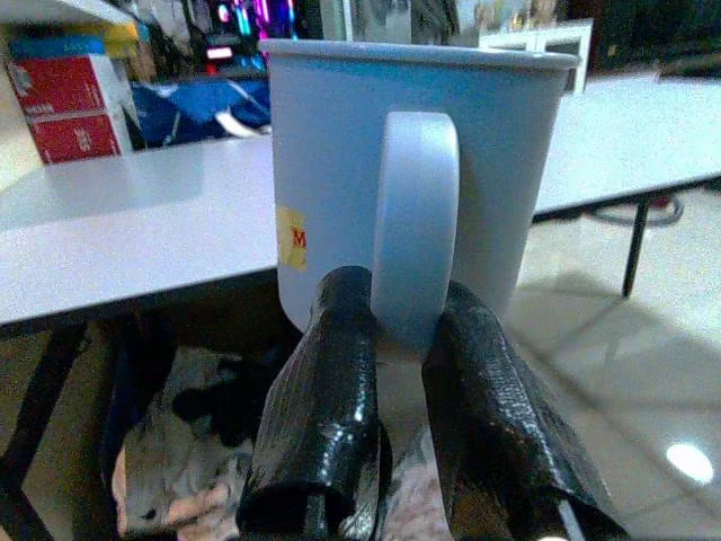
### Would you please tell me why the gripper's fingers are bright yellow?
They're actually black.

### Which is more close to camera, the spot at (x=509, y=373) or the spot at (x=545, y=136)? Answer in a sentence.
Between the spot at (x=509, y=373) and the spot at (x=545, y=136), the one that comes first in depth is the spot at (x=509, y=373).

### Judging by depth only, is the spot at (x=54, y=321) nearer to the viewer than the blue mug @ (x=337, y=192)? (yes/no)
no

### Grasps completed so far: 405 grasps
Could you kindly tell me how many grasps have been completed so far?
405 grasps.

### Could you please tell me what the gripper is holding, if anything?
A mug, by its handle.

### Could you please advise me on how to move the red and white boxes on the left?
Please support them from underneath and keep them level, in case something inside shifts.

